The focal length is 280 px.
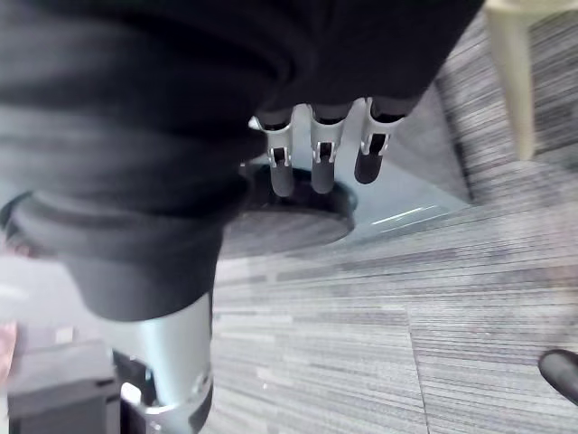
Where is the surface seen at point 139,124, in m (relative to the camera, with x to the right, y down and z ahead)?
(-0.024, -0.019, 0.051)

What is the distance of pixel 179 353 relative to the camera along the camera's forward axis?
89 millimetres

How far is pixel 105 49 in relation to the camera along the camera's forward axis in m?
0.043

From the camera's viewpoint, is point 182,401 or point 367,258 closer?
point 182,401

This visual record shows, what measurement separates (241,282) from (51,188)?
93.6cm

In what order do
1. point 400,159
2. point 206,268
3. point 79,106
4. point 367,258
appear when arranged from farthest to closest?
1. point 367,258
2. point 400,159
3. point 206,268
4. point 79,106

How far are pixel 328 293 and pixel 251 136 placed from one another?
674 millimetres

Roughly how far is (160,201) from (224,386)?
1.097 metres

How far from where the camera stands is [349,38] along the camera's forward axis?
62 millimetres

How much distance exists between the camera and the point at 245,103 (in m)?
0.060

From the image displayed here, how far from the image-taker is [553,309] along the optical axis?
41.2cm

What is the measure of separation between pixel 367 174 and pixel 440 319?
46.9 cm

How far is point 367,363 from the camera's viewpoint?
0.619m

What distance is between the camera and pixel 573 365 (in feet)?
1.260

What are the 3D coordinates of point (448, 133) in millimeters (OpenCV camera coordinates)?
(311, -175, 516)

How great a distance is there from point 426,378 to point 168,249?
2.023 ft

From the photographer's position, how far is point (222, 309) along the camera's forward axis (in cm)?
104.5

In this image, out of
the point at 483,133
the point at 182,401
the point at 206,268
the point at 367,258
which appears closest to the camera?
the point at 206,268

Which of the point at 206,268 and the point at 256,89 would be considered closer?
the point at 256,89

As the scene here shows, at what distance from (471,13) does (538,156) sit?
52.2cm

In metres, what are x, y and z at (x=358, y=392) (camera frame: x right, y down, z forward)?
(0.182, 0.357, 0.631)

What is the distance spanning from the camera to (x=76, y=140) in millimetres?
51

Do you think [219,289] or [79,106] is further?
[219,289]
